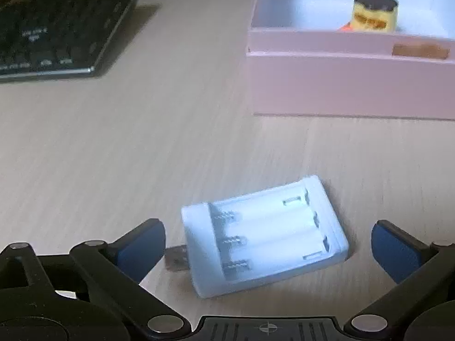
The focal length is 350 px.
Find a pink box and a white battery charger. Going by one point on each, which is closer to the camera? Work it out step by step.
Pink box: at (382, 80), depth ≈ 21.3 cm
White battery charger: at (266, 234), depth ≈ 15.6 cm
Depths: 15.6 < 21.3
Closer to the camera: white battery charger
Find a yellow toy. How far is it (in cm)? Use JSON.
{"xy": [375, 13], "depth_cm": 27.4}
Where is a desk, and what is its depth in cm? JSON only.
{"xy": [81, 149], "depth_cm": 23.0}
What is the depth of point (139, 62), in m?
0.30
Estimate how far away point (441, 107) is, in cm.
22.0
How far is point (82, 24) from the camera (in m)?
0.30
